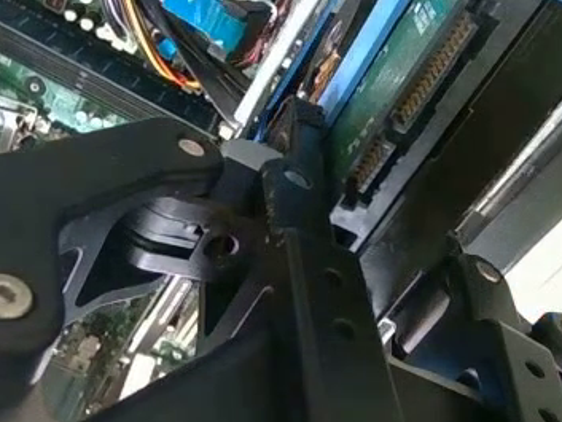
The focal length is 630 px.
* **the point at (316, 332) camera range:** 8 cm
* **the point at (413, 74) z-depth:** 12 cm
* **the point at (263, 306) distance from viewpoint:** 9 cm
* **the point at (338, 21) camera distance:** 18 cm
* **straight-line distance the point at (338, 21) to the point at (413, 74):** 7 cm
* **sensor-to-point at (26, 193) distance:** 8 cm
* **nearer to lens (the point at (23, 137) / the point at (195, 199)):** The point at (195, 199)
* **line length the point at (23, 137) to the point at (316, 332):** 35 cm
